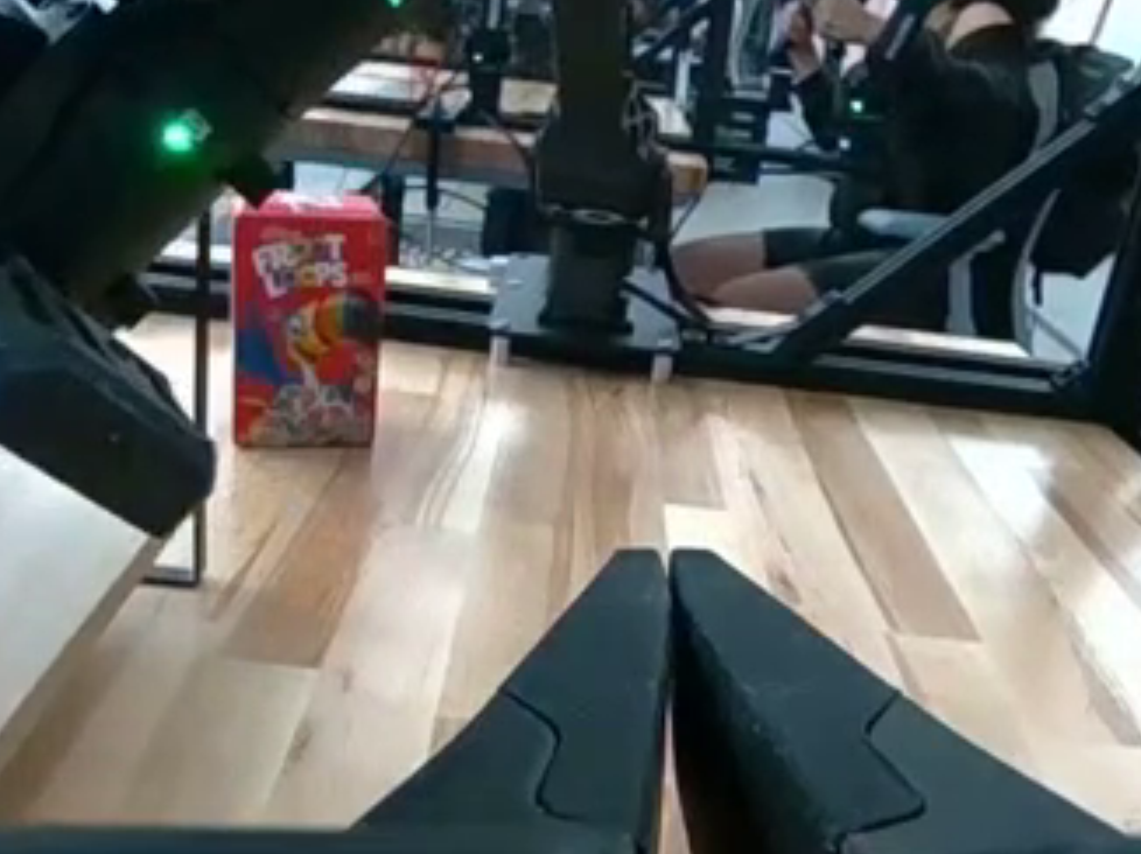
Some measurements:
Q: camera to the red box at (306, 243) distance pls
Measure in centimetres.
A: 54.8 cm
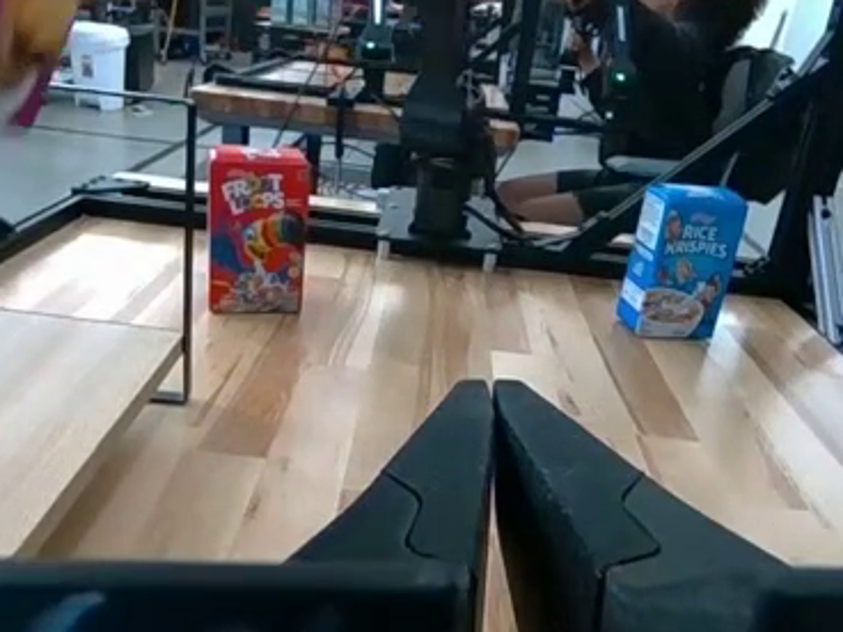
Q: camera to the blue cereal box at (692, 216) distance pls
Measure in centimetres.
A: 59.5 cm
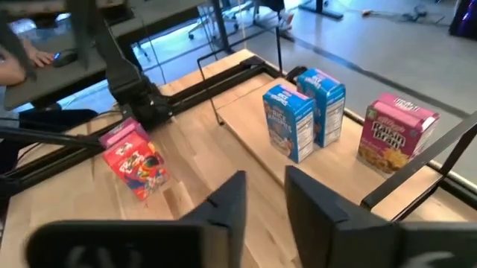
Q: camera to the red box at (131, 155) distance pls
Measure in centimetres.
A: 43.9 cm
